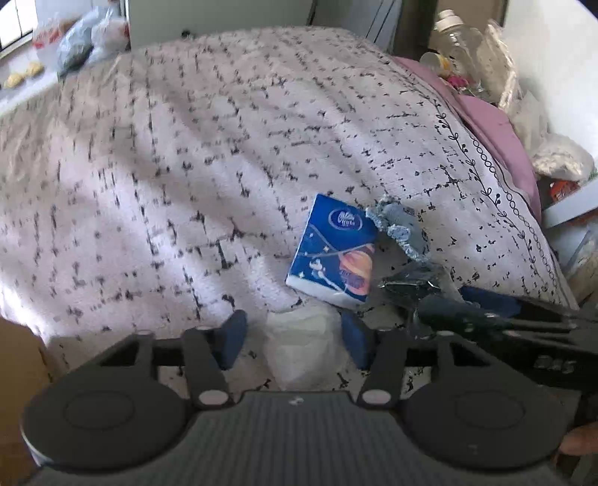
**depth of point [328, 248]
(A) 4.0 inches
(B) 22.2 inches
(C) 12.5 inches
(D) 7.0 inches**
(D) 7.0 inches

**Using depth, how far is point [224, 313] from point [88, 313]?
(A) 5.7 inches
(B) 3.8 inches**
(B) 3.8 inches

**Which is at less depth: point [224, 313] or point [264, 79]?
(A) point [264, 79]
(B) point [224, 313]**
(B) point [224, 313]

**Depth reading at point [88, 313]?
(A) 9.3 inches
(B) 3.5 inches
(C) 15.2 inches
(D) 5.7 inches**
(D) 5.7 inches

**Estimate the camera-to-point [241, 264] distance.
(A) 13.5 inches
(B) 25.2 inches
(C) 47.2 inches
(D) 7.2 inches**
(D) 7.2 inches

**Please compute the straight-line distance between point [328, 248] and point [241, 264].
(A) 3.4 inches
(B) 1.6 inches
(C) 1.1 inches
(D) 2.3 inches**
(D) 2.3 inches

